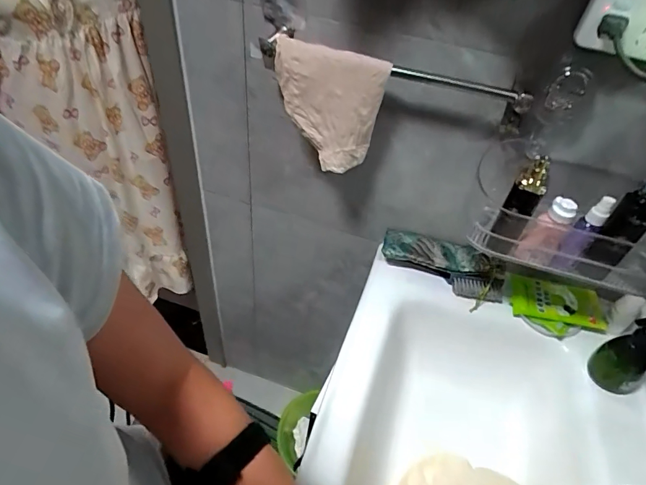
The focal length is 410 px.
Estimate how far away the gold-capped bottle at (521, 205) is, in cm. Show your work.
Edge pixels: (548, 157), (492, 249)
Real span: about 14.9 cm
Apparent span = sqrt((548 - 492)^2 + (249 - 157)^2) = 108 px
Distance from the camera = focal length * real span / apparent span = 410 * 14.9 / 108 = 56.6 cm
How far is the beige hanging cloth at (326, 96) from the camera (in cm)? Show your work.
Edge pixels: (354, 52), (322, 170)
Real span: about 18.2 cm
Apparent span = sqrt((354 - 322)^2 + (170 - 52)^2) = 122 px
Distance from the camera = focal length * real span / apparent span = 410 * 18.2 / 122 = 61.2 cm
